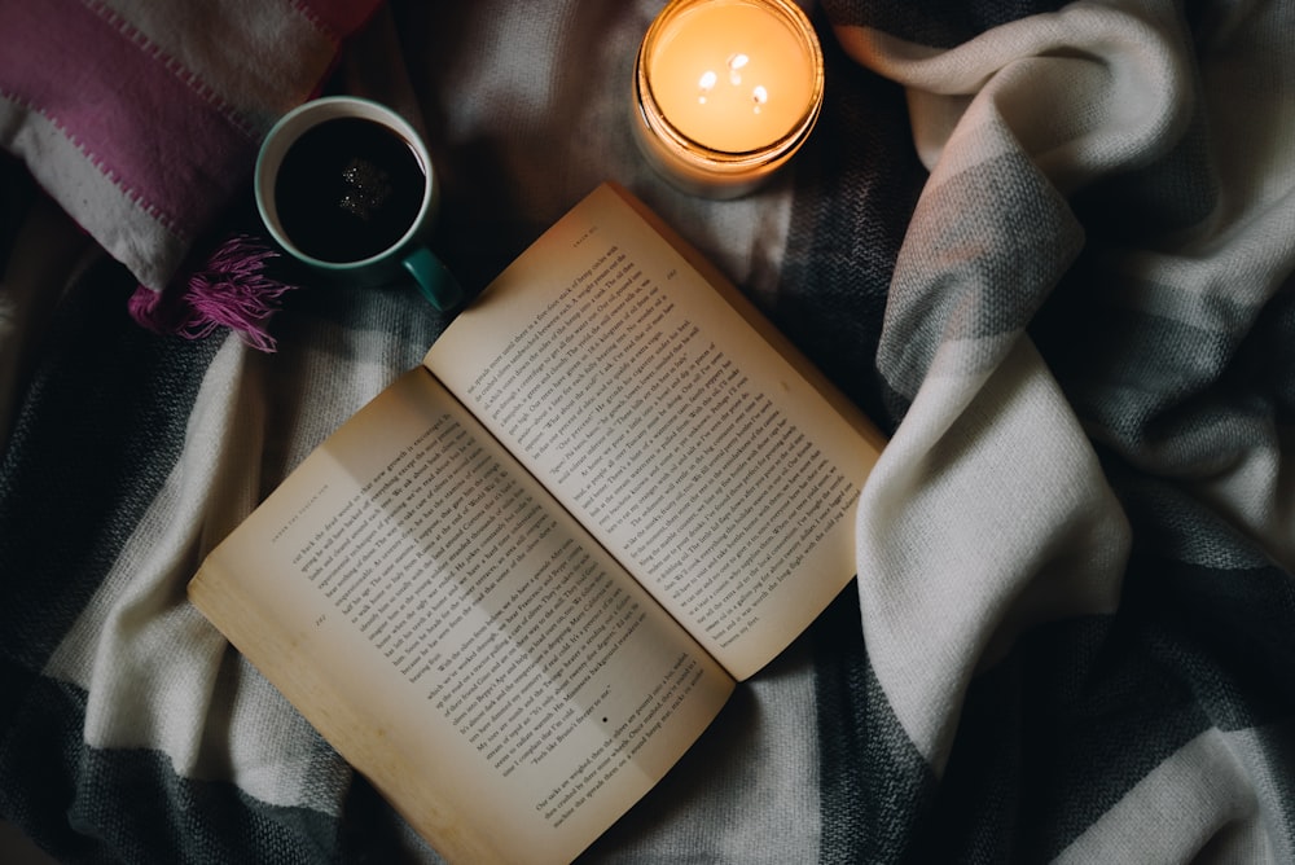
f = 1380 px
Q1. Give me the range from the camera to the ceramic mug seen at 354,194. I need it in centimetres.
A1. approximately 59.9 centimetres

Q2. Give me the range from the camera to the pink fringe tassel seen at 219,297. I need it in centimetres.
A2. approximately 59.7 centimetres

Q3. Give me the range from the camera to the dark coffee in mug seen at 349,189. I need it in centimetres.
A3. approximately 60.0 centimetres

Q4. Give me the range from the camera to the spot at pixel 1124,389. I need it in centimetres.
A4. approximately 60.1 centimetres

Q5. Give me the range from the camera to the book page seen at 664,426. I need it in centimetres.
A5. approximately 60.5 centimetres

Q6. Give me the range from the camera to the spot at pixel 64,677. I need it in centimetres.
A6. approximately 60.3 centimetres

